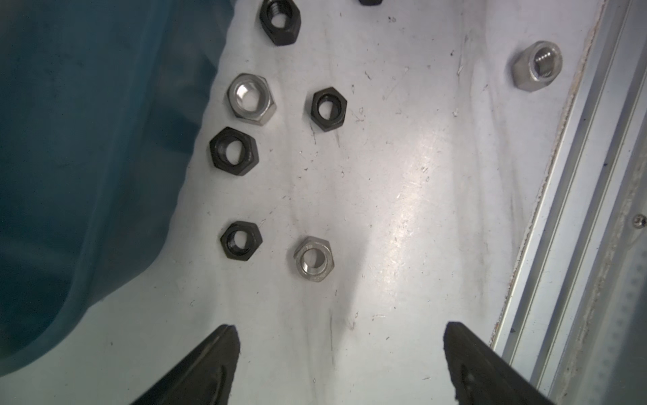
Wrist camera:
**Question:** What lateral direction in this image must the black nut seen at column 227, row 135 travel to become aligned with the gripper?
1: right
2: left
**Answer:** 1

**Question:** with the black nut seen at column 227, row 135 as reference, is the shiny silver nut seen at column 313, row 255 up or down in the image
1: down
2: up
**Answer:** 1

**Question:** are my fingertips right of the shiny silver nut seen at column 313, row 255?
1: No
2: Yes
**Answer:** 2

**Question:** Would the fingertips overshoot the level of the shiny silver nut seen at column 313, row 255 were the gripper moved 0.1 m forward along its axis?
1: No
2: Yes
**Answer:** 2

